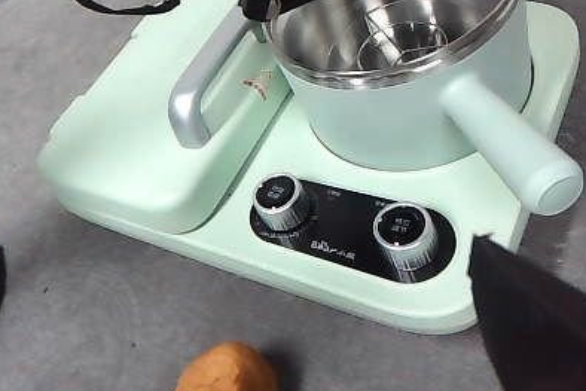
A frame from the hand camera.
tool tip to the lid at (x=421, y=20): 35.4 centimetres
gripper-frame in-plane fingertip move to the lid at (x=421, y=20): right by 12.3 centimetres; down by 3.9 centimetres
